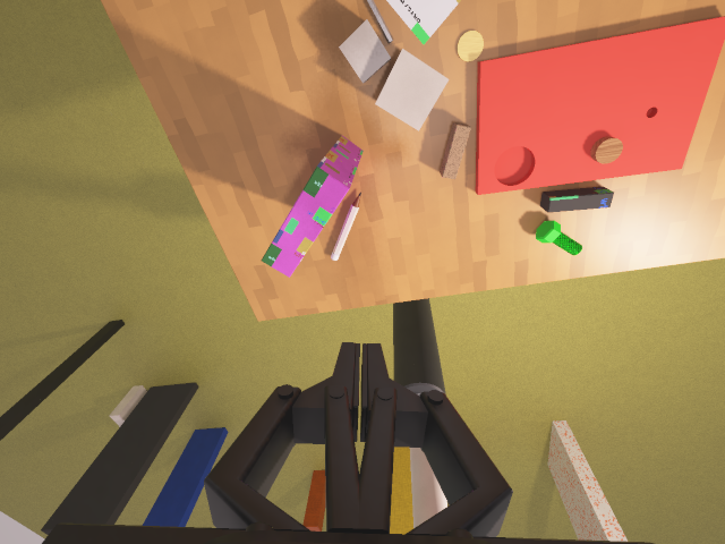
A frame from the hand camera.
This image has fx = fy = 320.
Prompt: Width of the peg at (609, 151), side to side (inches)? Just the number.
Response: 1.0

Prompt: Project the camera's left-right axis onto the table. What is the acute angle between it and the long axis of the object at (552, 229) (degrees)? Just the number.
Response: 29

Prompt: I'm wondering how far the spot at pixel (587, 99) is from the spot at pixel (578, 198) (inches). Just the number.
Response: 3.9

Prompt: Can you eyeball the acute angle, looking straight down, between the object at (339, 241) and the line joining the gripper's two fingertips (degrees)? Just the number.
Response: 70

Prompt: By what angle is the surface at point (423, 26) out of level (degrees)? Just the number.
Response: 0

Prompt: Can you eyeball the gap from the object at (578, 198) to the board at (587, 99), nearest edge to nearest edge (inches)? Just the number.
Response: 0.4

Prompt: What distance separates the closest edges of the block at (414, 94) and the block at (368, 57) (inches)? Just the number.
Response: 0.2

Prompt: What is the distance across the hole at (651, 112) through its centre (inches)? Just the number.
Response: 0.4

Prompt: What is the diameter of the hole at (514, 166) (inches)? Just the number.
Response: 1.7

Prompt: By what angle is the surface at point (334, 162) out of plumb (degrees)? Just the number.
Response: 0

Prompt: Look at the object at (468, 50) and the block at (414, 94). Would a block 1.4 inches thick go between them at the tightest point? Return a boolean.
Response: false

